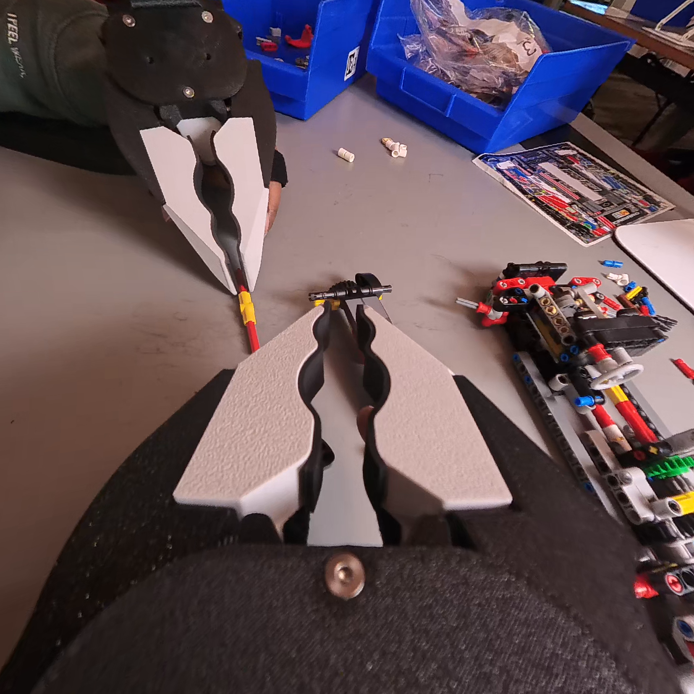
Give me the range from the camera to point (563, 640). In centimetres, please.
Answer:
4
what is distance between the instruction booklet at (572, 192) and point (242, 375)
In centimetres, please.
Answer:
45
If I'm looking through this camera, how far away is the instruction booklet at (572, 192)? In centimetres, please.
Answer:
38
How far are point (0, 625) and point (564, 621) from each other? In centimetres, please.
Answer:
18
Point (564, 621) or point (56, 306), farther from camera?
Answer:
point (56, 306)
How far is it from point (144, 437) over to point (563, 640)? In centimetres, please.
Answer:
18
